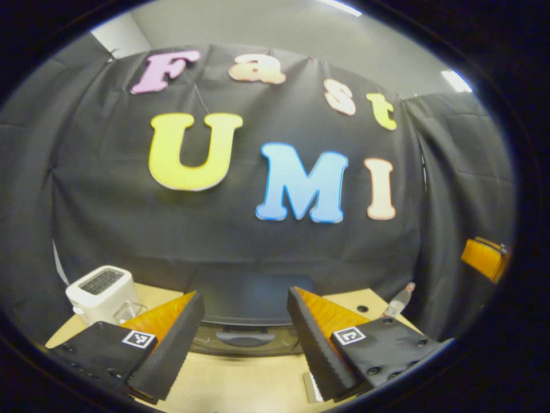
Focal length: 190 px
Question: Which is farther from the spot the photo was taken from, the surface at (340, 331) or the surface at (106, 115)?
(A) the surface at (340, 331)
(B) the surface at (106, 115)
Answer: (B) the surface at (106, 115)

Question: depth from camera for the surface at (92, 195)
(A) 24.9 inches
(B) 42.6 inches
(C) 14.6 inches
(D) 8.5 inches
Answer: (C) 14.6 inches

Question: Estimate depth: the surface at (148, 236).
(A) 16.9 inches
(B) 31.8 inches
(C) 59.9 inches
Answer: (A) 16.9 inches

